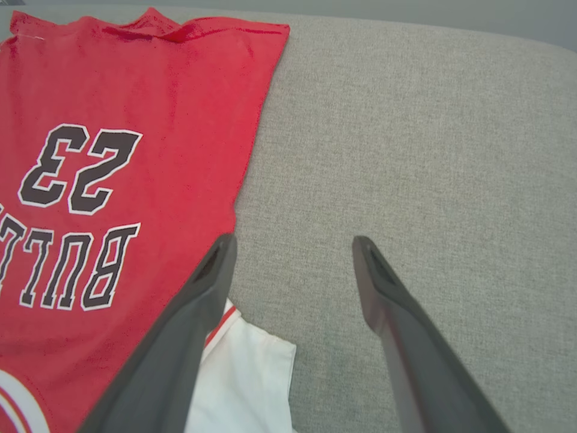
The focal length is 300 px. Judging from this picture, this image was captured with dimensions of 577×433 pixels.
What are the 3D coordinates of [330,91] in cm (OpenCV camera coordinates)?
(3.9, -11.6, 27.2)

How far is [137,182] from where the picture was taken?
236 mm

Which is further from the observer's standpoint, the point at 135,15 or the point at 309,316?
the point at 135,15

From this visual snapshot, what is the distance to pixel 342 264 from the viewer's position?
0.217 metres

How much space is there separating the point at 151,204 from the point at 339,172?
5.98 inches

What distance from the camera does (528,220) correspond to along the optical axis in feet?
0.747

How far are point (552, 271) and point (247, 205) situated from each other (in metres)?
0.234

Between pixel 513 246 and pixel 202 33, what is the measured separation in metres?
0.340

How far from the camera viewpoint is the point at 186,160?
240 mm

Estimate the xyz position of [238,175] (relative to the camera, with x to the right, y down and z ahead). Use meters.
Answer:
(-0.040, -0.033, 0.238)

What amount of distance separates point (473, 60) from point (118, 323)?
0.392 meters

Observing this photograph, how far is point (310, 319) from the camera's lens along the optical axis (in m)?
0.207

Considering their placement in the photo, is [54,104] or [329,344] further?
[54,104]

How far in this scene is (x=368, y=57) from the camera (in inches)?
11.38

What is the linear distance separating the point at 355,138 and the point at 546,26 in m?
0.452

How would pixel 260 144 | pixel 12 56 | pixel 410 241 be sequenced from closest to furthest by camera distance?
pixel 410 241
pixel 260 144
pixel 12 56

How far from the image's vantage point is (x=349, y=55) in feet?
0.956

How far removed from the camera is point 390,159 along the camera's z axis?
0.245 meters

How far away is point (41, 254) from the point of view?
0.740ft

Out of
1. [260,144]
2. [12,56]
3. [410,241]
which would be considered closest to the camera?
[410,241]

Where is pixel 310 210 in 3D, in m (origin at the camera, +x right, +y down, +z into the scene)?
(0.017, -0.005, 0.231)

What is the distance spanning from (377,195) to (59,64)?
0.355 m
